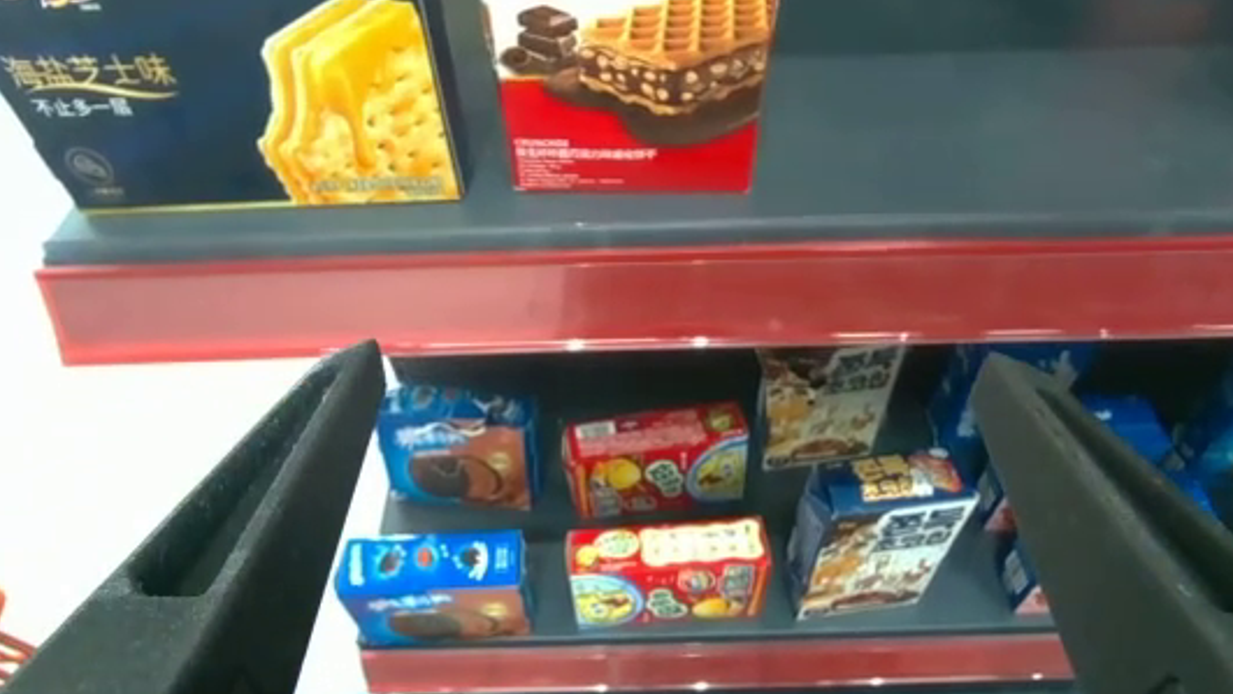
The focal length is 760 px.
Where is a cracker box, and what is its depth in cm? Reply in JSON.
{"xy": [660, 572], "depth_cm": 50.4}
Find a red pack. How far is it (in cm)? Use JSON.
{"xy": [651, 463], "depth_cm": 57.2}
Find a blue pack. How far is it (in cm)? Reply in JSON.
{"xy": [428, 586], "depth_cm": 49.9}
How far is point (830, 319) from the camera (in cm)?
27.9
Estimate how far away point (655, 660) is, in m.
0.55
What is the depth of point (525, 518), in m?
0.62
